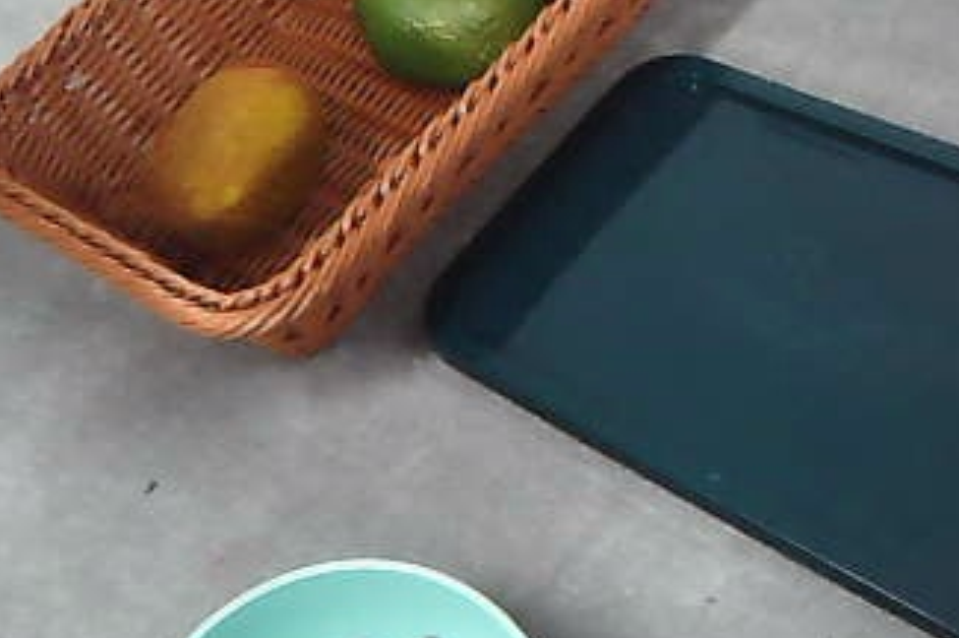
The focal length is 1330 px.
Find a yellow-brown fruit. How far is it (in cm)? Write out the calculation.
Location: (231, 146)
Edge pixels: (187, 243), (286, 68)
Size in pixels = sqrt((286 - 187)^2 + (243 - 68)^2) = 201 px
Physical size: about 7.6 cm
Distance = focal length * physical size / size in pixels = 1330 * 7.6 / 201 = 50.3 cm
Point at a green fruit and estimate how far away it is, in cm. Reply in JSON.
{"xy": [444, 7], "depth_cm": 49.4}
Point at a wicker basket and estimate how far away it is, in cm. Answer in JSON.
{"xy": [311, 267], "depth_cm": 42.9}
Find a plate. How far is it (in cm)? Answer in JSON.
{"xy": [901, 373], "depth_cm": 42.0}
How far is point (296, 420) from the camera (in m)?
0.474
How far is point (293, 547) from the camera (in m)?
0.444
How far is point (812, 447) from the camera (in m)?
0.412
